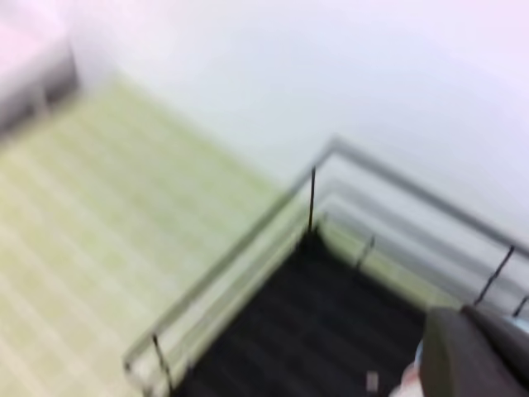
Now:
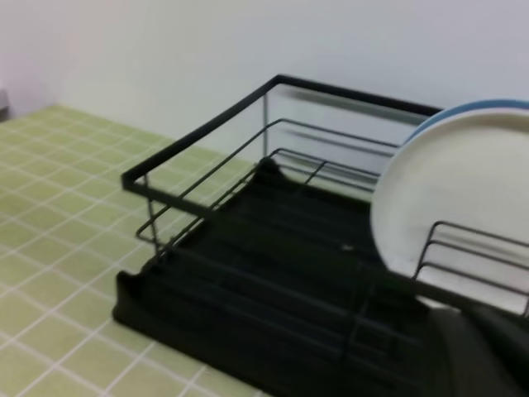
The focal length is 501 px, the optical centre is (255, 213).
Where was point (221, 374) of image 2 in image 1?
out of view
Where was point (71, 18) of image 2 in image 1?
[117, 34]
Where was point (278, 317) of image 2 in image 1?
out of view
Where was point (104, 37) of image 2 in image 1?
[151, 62]
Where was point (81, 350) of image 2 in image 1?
out of view
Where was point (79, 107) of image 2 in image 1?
[131, 117]
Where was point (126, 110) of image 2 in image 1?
[175, 132]
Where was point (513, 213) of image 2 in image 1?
out of view
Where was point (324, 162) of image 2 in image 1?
[374, 239]
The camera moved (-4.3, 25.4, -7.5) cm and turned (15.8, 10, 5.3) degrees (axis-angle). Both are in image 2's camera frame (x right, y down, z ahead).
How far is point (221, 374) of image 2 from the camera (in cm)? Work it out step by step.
Same point in image 1: out of view, so can't triangulate
Depth ~ 38.9 cm
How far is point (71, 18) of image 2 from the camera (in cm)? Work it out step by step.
Same point in image 1: (117, 34)
Lens distortion: small
Corrected for the turn = (117, 34) rotated by (-15.8, -10, -5.3) degrees = (17, 190)
Shift in y = 190 - 18 = 172 px
Pixels from centre = 190 - 213 = -23 px
Depth = (focal length * move down - pixels from centre * move ahead) / shift = (501 * 25.4 - (-23) * (-7.5)) / 172 = (12725.4 - 172.5) / 172 = 12552.9 / 172 = 73.0 cm
